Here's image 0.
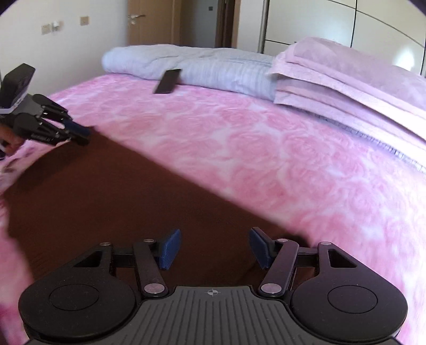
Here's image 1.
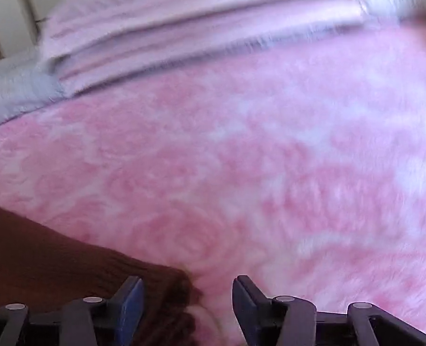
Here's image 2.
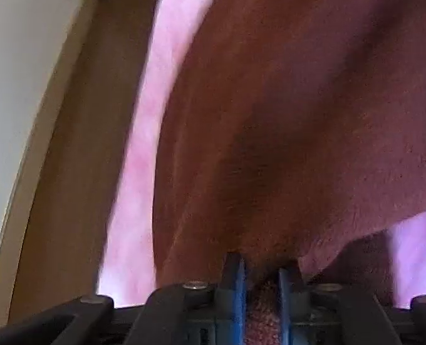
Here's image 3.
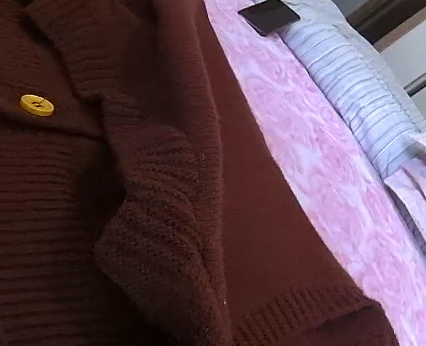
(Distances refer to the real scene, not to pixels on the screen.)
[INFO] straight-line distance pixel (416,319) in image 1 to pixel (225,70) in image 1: 0.620 m.
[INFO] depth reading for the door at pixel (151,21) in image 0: 1.501 m.
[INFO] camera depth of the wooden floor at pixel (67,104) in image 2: 1.252 m.
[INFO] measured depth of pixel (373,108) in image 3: 0.792 m.
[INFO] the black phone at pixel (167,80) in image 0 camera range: 0.677 m.
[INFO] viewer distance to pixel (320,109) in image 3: 0.720 m.
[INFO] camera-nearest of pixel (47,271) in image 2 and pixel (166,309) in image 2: Pixel (166,309) in image 2.
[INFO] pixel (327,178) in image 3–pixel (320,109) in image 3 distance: 0.211 m.
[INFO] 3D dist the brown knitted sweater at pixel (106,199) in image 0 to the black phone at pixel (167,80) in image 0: 0.587 m.
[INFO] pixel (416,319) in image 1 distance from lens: 0.171 m.
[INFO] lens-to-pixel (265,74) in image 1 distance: 0.635 m.
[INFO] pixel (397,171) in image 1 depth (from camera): 0.300 m.
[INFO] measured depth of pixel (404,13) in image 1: 0.802 m.
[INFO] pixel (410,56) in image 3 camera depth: 2.153 m.
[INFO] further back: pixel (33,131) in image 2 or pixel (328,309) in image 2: Pixel (33,131) in image 2.
